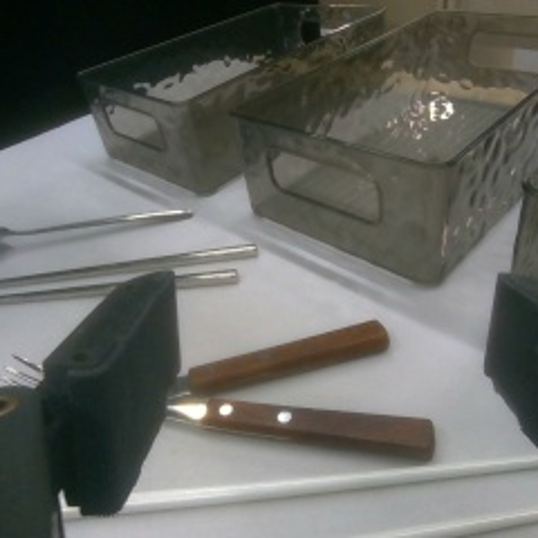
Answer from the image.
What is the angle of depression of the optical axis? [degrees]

~38 degrees

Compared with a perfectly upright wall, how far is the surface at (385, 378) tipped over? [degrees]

~90 degrees

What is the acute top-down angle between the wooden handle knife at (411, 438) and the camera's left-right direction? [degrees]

~14 degrees

